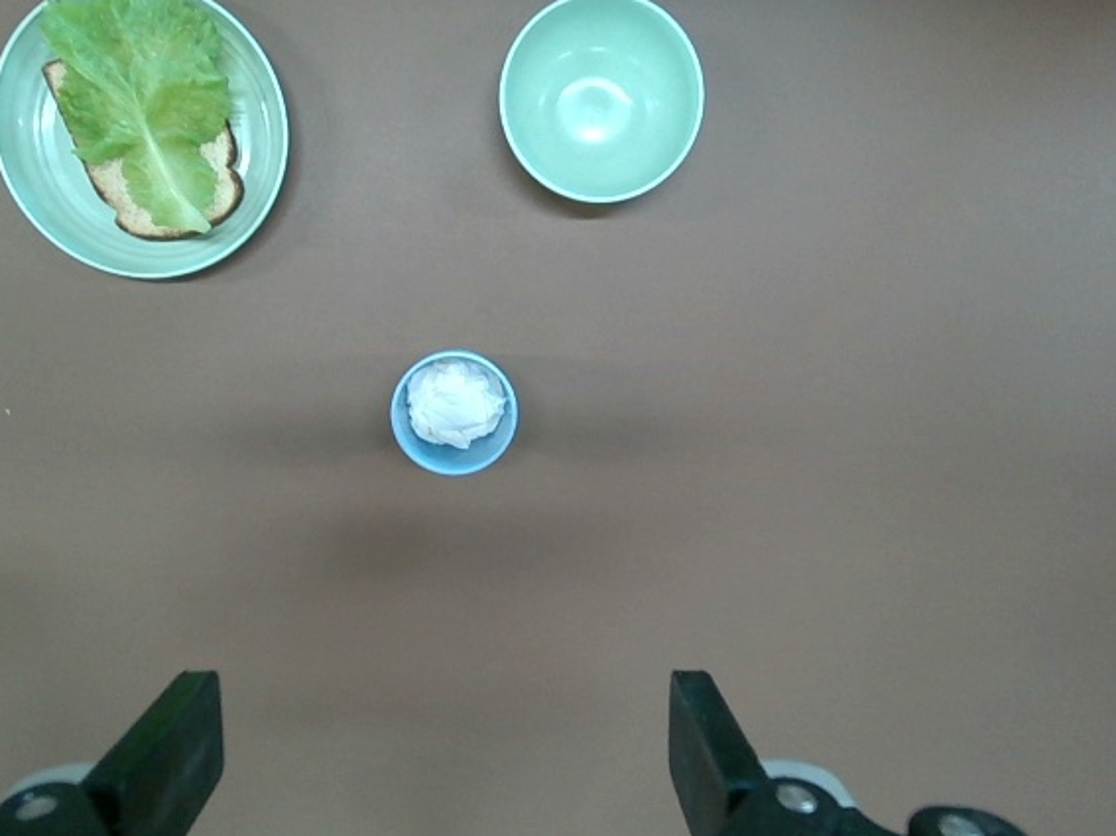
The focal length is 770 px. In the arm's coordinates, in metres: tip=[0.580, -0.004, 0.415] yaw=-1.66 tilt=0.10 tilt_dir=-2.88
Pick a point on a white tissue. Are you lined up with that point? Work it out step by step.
White tissue: pixel (457, 400)
Where the gripper would land: (462, 395)
Offset right in the picture ≈ -0.003 m
Offset up in the picture ≈ -0.003 m
Picture right, in the arm's axes = (cos(yaw), sin(yaw)) = (cos(-1.66), sin(-1.66)) = (-0.089, -0.996)
Picture up, in the arm's axes = (-sin(yaw), cos(yaw)) = (0.996, -0.089)
Move = offset right * picture right + offset up * picture up = -0.003 * (-0.089, -0.996) + (-0.003) * (0.996, -0.089) = (-0.003, 0.003) m
New position = tip + move = (0.580, -0.004) + (-0.003, 0.003) = (0.577, -0.001) m
Length of the move = sqrt((-0.003)^2 + 0.003^2) = 0.004 m
Lined up (within 0.02 m)? 0.004 < 0.02, so yes
